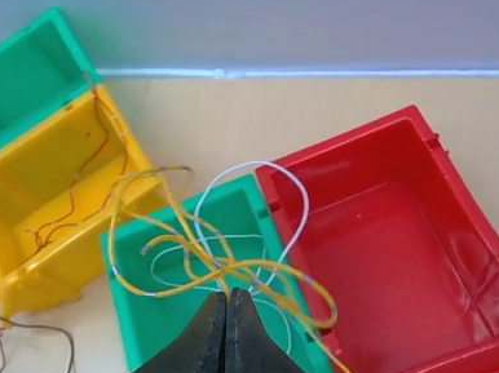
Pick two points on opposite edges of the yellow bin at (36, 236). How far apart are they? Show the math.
Actual size ~ 12.9 cm
Edges: (15, 141), (98, 274)
Size in pixels = sqrt((98 - 15)**2 + (274 - 141)**2) = 157 px
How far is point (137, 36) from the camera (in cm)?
49.0
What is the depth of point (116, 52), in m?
0.519
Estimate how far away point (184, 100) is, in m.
0.503
